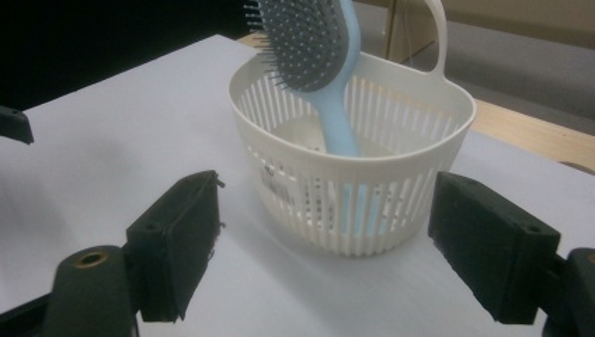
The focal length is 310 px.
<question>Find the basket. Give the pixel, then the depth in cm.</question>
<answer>column 365, row 174, 15 centimetres</answer>
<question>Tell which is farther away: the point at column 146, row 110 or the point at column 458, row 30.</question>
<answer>The point at column 458, row 30</answer>
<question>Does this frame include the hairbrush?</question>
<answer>Yes</answer>
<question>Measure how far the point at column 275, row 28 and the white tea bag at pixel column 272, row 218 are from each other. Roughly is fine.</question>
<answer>I don't see a white tea bag.</answer>
